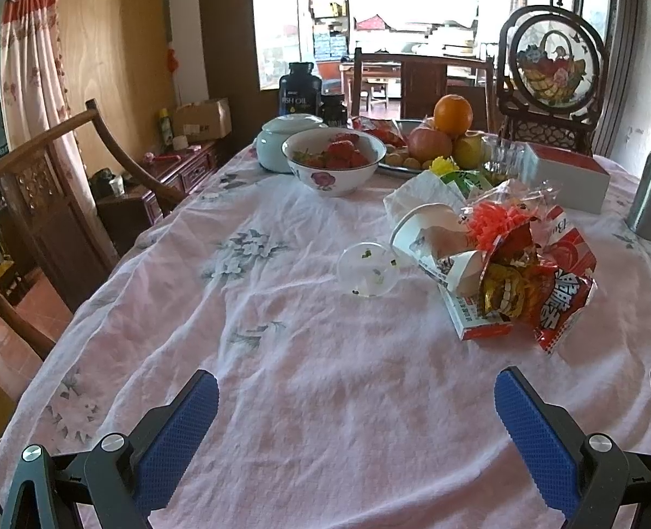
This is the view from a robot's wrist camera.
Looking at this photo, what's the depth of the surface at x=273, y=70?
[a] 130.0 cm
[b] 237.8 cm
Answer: [b]
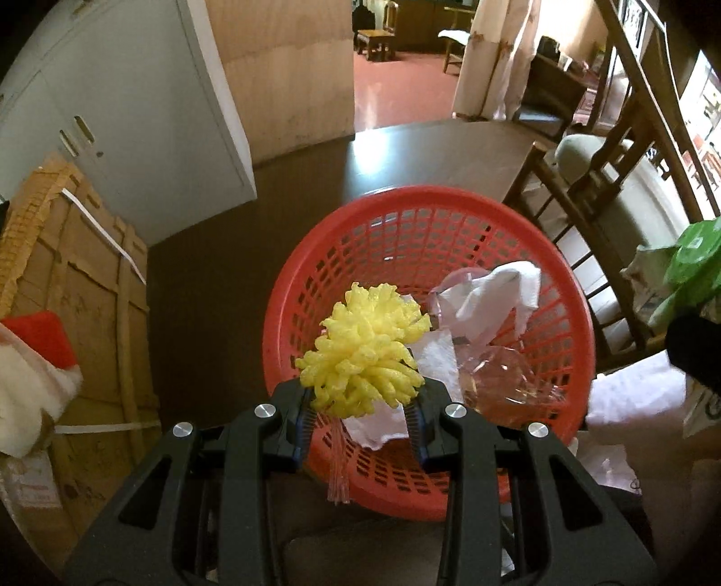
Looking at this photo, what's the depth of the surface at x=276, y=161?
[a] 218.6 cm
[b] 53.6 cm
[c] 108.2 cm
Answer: [c]
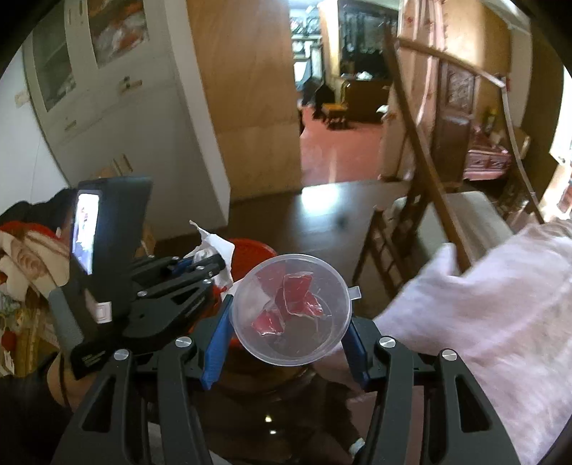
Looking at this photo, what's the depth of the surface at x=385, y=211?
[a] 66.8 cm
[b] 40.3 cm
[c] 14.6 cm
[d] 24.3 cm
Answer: [a]
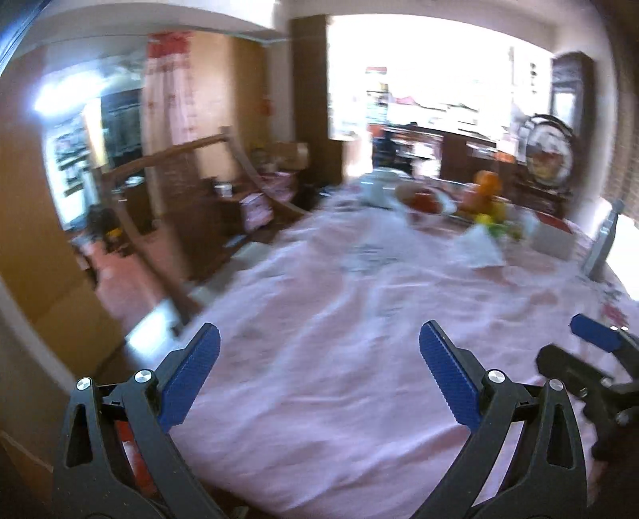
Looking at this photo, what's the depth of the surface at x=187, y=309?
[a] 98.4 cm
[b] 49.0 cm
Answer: [b]
